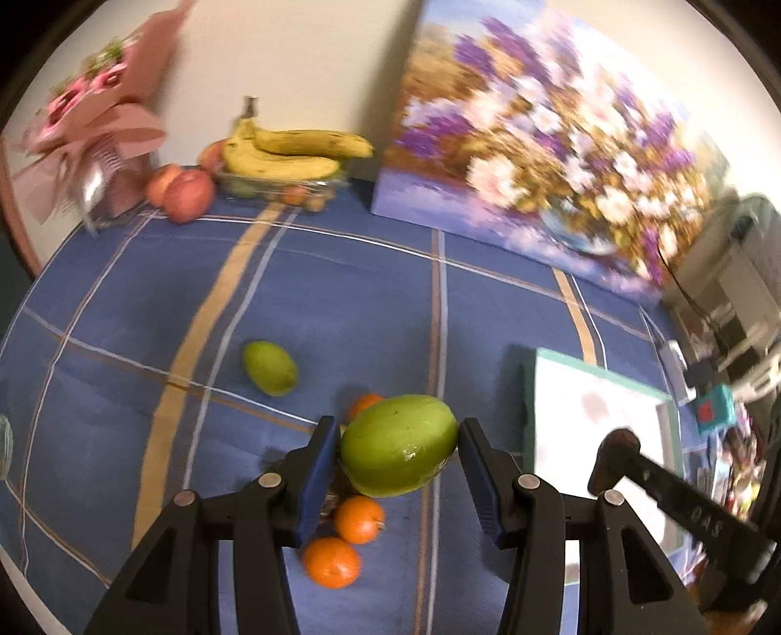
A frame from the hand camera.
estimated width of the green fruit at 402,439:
0.05 meters
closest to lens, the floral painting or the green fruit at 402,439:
the green fruit
